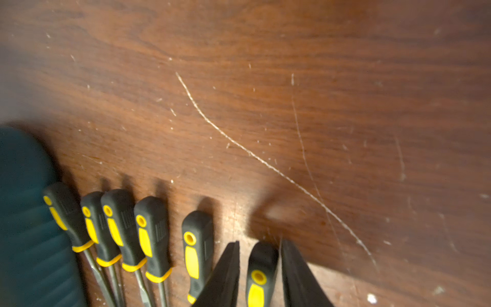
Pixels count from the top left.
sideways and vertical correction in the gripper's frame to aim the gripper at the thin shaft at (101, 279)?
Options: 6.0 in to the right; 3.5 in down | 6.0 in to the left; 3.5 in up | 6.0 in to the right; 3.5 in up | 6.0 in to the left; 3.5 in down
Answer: 6.0 in to the left; 3.5 in down
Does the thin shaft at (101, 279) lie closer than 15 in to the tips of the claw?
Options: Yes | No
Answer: Yes
